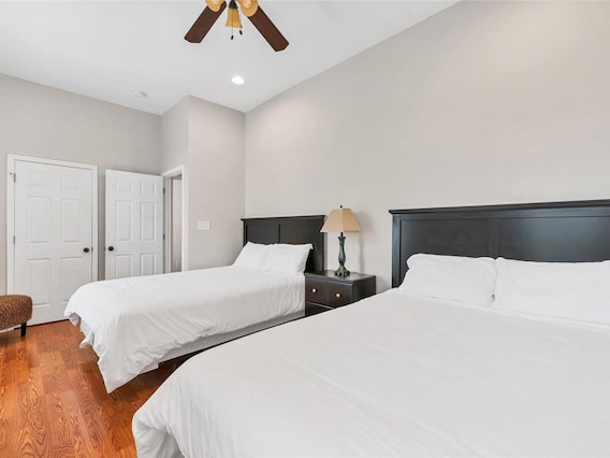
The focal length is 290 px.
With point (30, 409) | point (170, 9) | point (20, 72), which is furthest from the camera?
point (20, 72)

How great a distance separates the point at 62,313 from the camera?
3.70 metres

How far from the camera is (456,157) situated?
2346mm

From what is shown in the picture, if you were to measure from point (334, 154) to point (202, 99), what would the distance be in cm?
210

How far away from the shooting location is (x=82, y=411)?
6.17 feet

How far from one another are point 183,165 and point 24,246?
2.07 metres

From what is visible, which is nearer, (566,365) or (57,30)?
(566,365)

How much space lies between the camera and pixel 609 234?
5.63 feet

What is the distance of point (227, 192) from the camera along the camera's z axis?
4214 mm

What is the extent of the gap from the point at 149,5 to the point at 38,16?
100 centimetres

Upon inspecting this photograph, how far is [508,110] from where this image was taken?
6.89 feet

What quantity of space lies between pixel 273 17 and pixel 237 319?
102 inches

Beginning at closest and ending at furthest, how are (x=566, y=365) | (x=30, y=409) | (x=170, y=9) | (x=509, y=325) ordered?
(x=566, y=365) → (x=509, y=325) → (x=30, y=409) → (x=170, y=9)

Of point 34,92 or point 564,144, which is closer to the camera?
point 564,144

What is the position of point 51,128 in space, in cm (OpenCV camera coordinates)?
(-321, -127, 366)

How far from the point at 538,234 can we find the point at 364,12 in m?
2.18

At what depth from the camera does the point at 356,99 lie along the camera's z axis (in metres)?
3.03

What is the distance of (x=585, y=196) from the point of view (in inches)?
71.5

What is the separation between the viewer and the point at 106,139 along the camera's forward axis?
4.08 meters

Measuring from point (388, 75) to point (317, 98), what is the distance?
913 mm

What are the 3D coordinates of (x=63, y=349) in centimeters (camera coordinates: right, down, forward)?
(-235, 118, 282)

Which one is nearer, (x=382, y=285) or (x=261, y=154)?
(x=382, y=285)

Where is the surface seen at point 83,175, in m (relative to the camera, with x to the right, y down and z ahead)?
(-2.95, -0.71, 3.85)
